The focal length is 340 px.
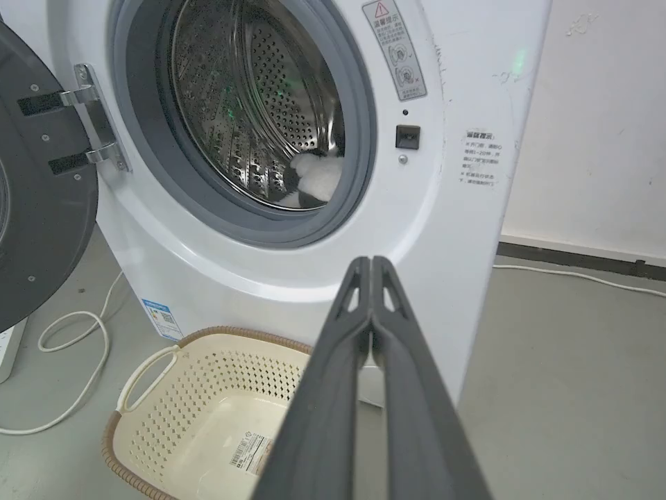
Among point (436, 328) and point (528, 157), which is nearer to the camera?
point (436, 328)

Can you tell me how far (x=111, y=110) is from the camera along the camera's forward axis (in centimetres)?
47.9

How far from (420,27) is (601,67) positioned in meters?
0.532

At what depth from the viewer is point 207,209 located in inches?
20.77

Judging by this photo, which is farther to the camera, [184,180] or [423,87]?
[184,180]

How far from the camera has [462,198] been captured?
12.61 inches

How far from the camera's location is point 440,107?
30.5 centimetres

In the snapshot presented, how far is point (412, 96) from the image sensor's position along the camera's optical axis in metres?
0.318

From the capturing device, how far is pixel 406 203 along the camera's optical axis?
365 mm

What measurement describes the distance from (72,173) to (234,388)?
0.394 metres

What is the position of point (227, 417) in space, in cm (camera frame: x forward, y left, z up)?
(59.3, 18.4, -29.3)

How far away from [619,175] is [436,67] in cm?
60.5

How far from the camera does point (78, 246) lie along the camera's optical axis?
510 mm

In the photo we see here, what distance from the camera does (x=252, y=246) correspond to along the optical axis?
1.613 ft

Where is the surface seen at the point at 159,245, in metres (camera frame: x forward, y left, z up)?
(0.547, 0.263, 0.006)

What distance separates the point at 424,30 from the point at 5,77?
1.517 ft

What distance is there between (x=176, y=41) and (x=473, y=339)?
1.788 ft

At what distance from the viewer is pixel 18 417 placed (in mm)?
674

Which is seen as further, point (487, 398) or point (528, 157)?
point (528, 157)

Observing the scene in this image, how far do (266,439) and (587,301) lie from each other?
2.323 ft

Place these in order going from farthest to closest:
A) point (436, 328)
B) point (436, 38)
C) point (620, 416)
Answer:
point (620, 416) > point (436, 328) > point (436, 38)

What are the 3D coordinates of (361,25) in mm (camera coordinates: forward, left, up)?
(310, -25, 196)

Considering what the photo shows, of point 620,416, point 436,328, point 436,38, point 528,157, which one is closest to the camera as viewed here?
point 436,38
